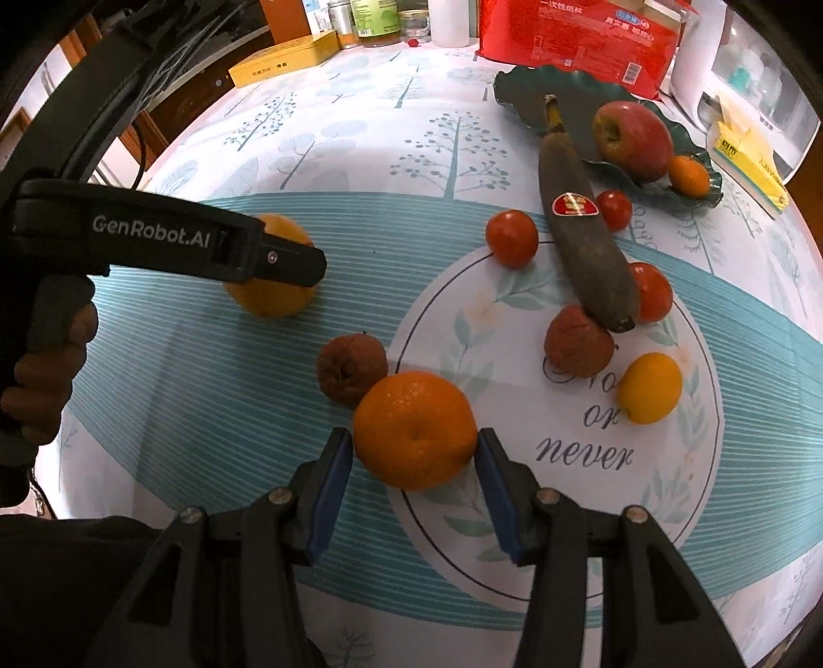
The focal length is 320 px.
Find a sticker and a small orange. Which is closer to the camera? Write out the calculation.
Sticker: at (570, 202), depth ≈ 13.5 cm
Small orange: at (415, 427), depth ≈ 10.4 cm
Comparison: 10.4 < 13.5
Answer: small orange
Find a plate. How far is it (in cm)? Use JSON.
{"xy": [578, 110], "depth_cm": 20.8}
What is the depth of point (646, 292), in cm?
12.0
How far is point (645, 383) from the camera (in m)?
0.108
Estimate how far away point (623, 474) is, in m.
0.118
